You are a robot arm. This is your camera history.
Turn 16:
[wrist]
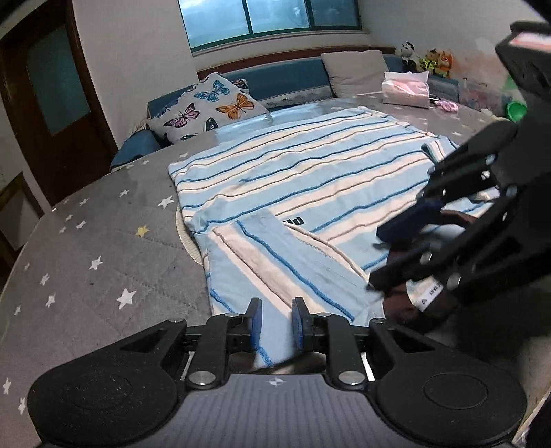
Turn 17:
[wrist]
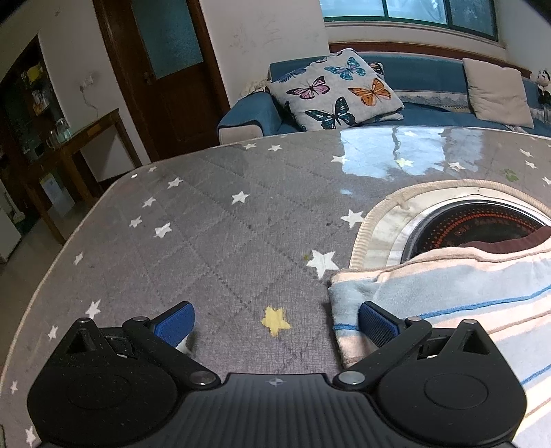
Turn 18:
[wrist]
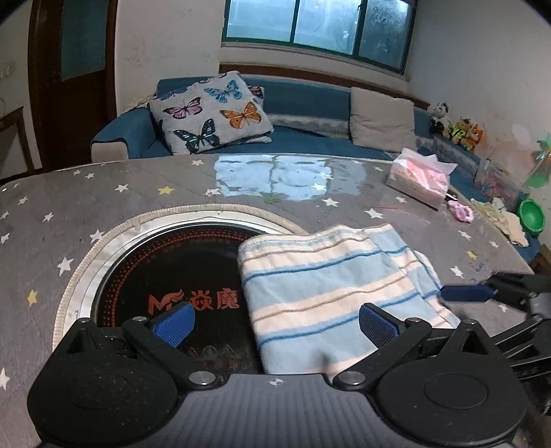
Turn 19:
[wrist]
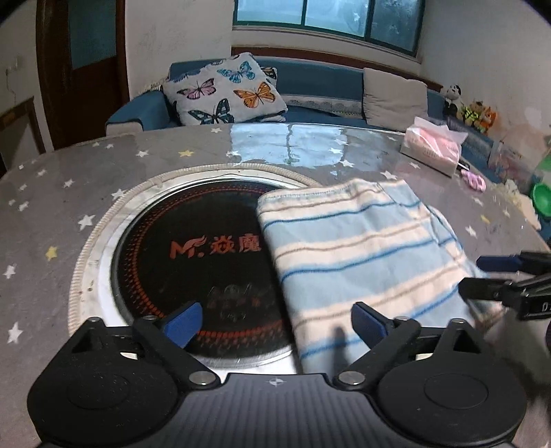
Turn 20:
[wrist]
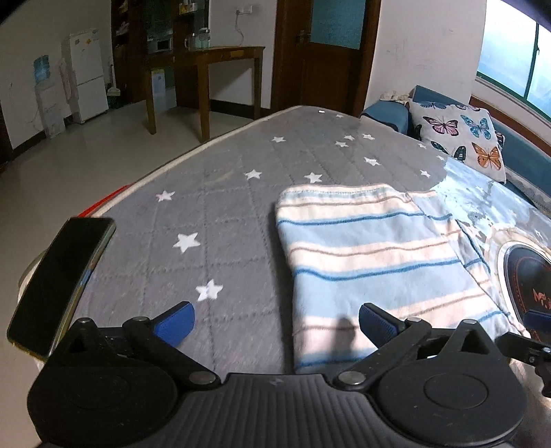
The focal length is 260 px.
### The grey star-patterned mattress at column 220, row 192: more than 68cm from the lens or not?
No.

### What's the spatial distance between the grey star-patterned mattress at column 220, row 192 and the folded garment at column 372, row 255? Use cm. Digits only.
17.6

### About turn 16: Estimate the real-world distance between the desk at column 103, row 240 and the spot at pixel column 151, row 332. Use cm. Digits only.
28.9

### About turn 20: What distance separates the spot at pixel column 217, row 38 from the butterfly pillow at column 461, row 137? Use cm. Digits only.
233.0

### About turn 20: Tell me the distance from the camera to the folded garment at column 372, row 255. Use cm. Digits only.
20.0

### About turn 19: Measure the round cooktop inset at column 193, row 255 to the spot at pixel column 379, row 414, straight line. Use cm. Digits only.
21.5

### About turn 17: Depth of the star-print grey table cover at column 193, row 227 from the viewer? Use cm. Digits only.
27.1

